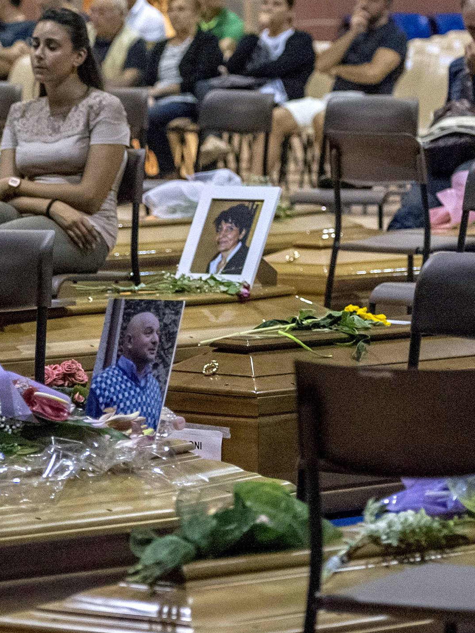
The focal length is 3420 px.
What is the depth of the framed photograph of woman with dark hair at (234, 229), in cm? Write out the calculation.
Edge pixels: (176, 274), (280, 189)
Actual size ~ 39.0 cm
Apparent size = sqrt((280 - 176)**2 + (274 - 189)**2) = 134 px
Depth = focal length * actual size / apparent size = 3420 * 39.0 / 134 = 995.4 cm
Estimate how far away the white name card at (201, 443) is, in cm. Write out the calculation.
Edge pixels: (171, 432), (229, 437)
Actual size ~ 12.3 cm
Apparent size = sqrt((229 - 171)**2 + (437 - 432)**2) = 58 px
Depth = focal length * actual size / apparent size = 3420 * 12.3 / 58 = 725.3 cm
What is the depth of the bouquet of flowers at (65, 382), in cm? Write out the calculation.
Edge pixels: (74, 359), (74, 404)
Actual size ~ 9.8 cm
Apparent size = 404 - 359 = 45 px
Depth = focal length * actual size / apparent size = 3420 * 9.8 / 45 = 744.8 cm
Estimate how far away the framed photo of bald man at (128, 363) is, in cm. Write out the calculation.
Edge pixels: (173, 300), (147, 426)
Actual size ~ 25.9 cm
Apparent size = sqrt((173 - 147)**2 + (426 - 300)**2) = 129 px
Depth = focal length * actual size / apparent size = 3420 * 25.9 / 129 = 686.7 cm
